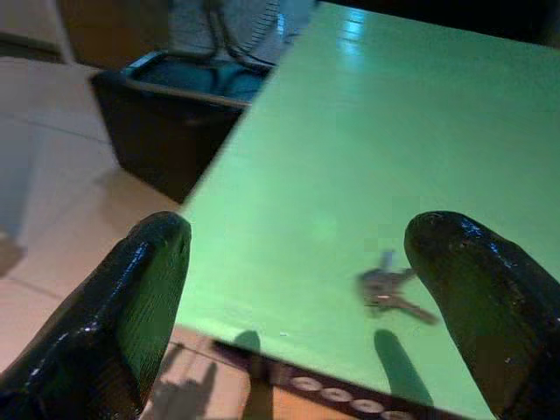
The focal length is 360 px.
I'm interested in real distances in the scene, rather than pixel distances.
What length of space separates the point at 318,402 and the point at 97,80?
929 mm

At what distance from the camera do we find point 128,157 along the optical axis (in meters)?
0.98

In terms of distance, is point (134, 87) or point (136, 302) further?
point (134, 87)

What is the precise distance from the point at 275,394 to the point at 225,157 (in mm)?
164

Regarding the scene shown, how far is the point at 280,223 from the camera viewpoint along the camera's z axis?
0.23 metres

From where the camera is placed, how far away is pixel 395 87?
0.37 meters

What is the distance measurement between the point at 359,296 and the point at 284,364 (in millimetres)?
54

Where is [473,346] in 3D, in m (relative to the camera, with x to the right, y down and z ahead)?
(0.043, 0.031, 0.078)

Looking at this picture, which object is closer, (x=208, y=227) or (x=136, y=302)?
(x=136, y=302)

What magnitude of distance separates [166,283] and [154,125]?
2.702 ft

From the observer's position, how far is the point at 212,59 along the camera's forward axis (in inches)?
35.47

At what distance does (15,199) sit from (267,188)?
3.257ft

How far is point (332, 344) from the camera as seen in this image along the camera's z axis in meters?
0.17

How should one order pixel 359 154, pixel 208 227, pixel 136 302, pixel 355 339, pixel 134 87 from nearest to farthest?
pixel 136 302, pixel 355 339, pixel 208 227, pixel 359 154, pixel 134 87

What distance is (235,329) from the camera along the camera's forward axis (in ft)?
0.58

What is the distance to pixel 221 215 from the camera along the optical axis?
228mm

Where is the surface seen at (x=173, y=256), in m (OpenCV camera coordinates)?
(-0.026, 0.013, 0.087)

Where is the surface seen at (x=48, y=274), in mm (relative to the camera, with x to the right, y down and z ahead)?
(-538, 160, 820)

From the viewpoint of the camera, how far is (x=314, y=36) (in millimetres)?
452

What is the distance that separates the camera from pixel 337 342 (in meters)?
0.17

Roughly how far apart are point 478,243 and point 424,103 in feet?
1.01

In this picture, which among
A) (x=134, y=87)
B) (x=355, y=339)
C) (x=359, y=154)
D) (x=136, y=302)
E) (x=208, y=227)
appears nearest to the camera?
(x=136, y=302)

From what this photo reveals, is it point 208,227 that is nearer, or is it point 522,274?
point 522,274
